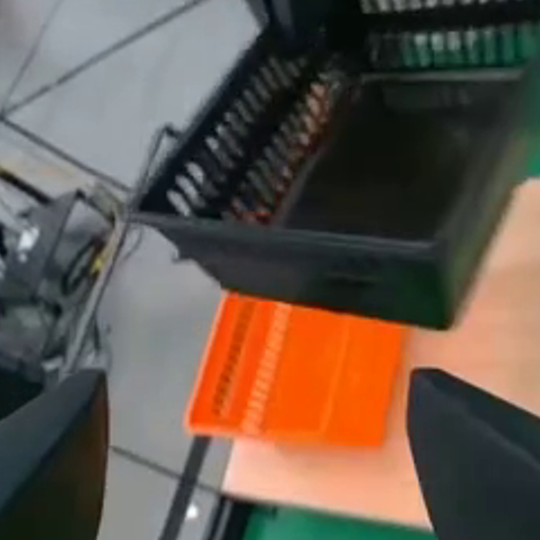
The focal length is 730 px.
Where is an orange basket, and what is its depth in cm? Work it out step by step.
Position in the image: (302, 363)
Edges: (206, 362), (390, 395)
Size in the image = √((390 - 206)² + (395 - 362)²) = 187 px
Real size ≈ 11.3 cm
Distance from the camera = focal length · real size / size in the image = 730 · 11.3 / 187 = 44.1 cm
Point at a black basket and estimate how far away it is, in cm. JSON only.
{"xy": [327, 192], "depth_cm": 28.7}
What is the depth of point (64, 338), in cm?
264.8
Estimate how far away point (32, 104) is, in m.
4.235
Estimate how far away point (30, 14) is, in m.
4.152
